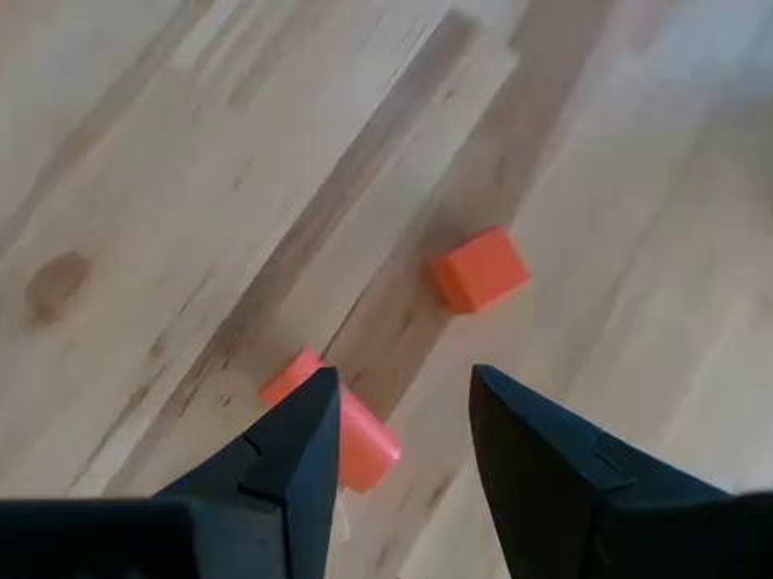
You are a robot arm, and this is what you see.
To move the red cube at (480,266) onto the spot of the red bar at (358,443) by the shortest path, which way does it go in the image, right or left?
left
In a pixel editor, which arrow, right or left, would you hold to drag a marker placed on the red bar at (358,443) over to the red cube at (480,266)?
right
